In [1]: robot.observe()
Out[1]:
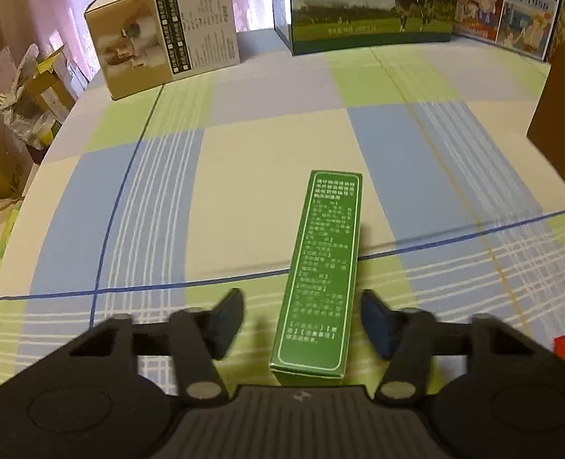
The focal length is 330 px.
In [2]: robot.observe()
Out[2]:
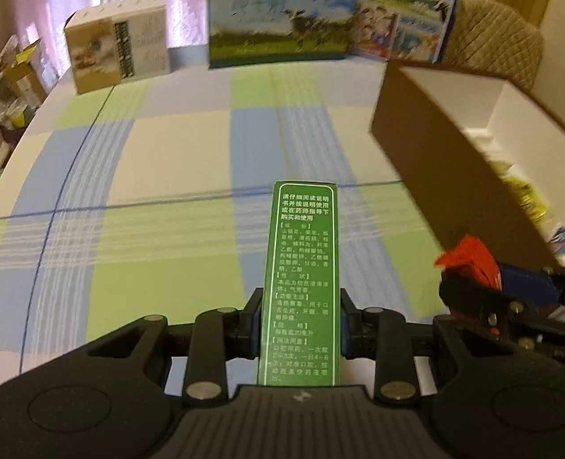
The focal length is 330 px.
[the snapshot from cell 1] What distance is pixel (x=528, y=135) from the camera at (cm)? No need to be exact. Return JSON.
{"answer_cm": 27}
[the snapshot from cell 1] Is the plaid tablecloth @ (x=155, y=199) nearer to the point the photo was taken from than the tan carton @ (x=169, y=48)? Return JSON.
{"answer": true}
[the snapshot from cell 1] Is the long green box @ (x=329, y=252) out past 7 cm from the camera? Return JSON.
{"answer": true}
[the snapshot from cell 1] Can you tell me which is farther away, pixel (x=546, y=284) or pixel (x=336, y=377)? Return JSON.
{"answer": "pixel (x=546, y=284)"}
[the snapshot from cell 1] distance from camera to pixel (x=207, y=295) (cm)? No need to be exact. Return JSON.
{"answer_cm": 20}
